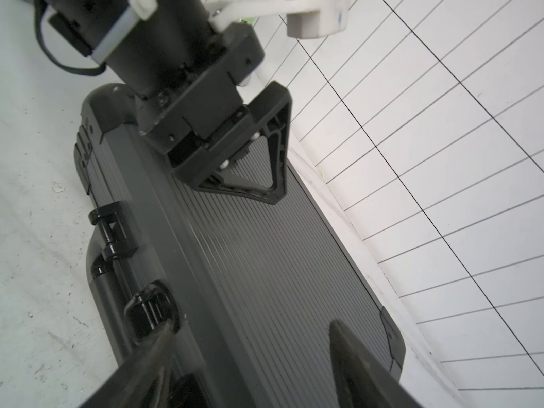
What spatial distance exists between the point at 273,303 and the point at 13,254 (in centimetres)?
19.9

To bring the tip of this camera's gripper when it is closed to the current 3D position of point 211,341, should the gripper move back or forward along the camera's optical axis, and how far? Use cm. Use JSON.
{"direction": "forward", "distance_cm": 3.3}

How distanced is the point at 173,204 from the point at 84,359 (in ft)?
0.417

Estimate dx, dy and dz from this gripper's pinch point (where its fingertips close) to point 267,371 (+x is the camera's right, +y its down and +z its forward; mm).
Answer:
(5, 43, 42)

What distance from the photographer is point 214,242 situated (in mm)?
157

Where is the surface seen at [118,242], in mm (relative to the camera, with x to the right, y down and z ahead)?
(-105, 24, 147)

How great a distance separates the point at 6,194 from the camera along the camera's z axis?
168 millimetres

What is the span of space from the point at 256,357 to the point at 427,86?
545 mm

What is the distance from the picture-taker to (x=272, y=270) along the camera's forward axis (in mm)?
183

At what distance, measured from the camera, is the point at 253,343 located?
5.49 inches

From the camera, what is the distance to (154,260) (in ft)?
0.458

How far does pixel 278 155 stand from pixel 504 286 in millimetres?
534

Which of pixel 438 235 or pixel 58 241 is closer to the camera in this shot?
pixel 58 241

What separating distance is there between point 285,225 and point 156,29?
16.8cm

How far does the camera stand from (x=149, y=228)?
0.140 metres

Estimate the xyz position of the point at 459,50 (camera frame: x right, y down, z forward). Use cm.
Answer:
(33.3, -25.5, 43.9)

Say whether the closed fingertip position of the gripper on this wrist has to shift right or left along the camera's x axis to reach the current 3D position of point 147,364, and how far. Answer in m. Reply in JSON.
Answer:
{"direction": "left", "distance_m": 0.029}

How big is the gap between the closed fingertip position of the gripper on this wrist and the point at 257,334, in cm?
5.7

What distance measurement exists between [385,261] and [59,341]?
571 mm

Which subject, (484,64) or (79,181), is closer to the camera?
(79,181)

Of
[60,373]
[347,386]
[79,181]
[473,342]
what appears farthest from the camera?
[473,342]

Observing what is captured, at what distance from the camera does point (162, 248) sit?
0.452ft

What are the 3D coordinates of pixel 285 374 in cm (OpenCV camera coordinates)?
(0.8, 10.0, 14.4)

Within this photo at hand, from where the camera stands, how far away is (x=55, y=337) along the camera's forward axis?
5.90 inches

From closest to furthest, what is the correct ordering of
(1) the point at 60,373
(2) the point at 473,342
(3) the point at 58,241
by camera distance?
(1) the point at 60,373 < (3) the point at 58,241 < (2) the point at 473,342

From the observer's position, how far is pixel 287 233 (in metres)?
0.220

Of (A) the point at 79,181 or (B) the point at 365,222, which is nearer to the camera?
(A) the point at 79,181
